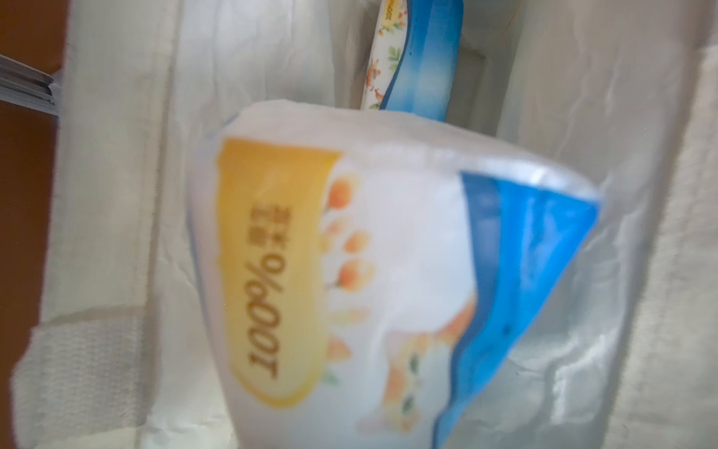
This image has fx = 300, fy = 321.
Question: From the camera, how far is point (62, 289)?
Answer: roughly 9.2 centimeters

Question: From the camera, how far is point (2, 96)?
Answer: roughly 39.7 centimeters

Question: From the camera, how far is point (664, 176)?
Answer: roughly 8.8 centimeters

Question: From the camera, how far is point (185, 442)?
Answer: roughly 11.7 centimeters

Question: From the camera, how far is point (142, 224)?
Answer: roughly 10.0 centimeters

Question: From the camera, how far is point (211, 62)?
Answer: roughly 10.8 centimeters

